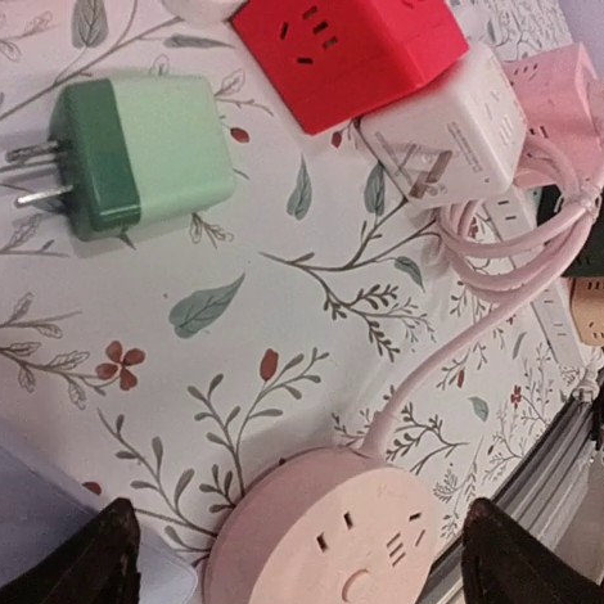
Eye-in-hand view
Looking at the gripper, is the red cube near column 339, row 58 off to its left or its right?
right
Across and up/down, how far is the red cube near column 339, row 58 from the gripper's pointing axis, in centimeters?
right 1.3 cm / up 10.6 cm
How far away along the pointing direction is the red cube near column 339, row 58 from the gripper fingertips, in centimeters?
9.4 cm
